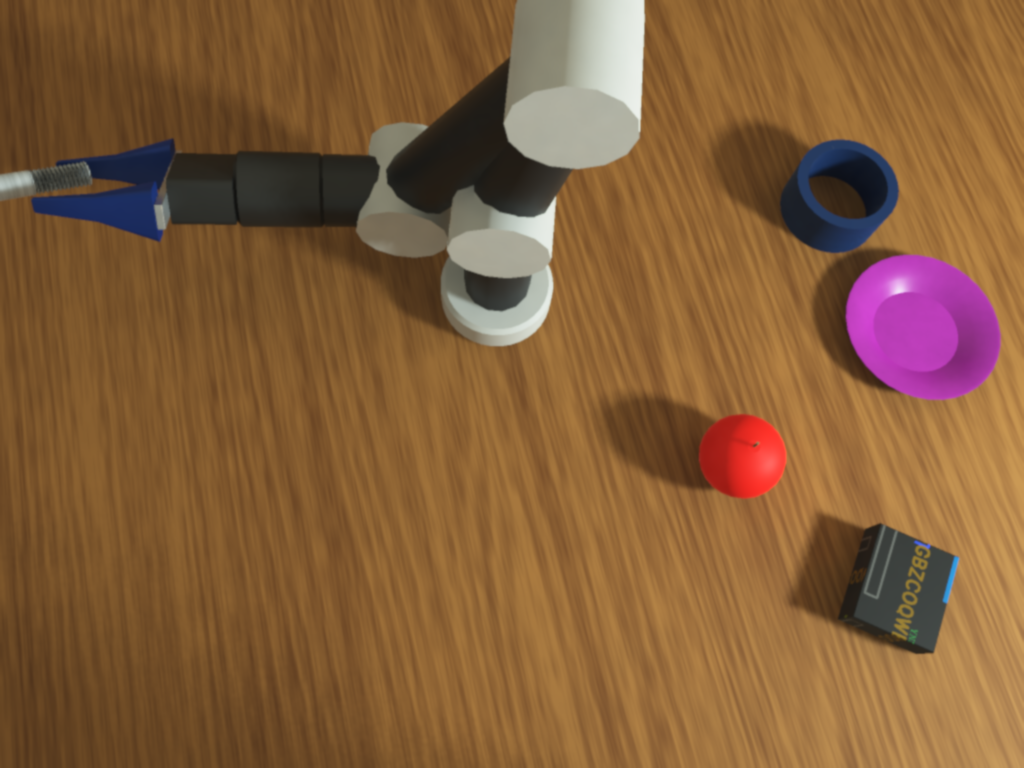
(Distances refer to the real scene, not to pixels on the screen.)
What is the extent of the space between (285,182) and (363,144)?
0.190 metres

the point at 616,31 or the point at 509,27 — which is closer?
the point at 616,31

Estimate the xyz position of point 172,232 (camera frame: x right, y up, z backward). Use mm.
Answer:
(-319, 142, -821)

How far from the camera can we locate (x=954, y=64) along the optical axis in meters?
0.934

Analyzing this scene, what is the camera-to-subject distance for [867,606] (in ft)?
2.340

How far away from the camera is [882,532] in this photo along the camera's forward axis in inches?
28.88

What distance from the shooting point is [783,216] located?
0.860 m

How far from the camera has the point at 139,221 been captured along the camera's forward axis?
2.175 feet

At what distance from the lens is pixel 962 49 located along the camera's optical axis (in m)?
0.941

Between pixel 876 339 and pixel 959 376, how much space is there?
7.9 centimetres

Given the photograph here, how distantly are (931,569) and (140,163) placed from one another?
738 mm

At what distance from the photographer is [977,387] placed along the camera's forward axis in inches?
32.08

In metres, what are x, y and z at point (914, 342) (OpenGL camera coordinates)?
(0.378, 0.039, -0.822)

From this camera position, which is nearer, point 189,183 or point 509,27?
point 189,183

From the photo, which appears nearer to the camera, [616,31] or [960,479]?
[616,31]

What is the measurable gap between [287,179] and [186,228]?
184 mm

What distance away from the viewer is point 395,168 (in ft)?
2.252

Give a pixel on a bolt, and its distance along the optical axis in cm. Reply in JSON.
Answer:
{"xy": [43, 180], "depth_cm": 69.0}

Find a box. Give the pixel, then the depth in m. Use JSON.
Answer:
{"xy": [899, 589], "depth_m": 0.719}
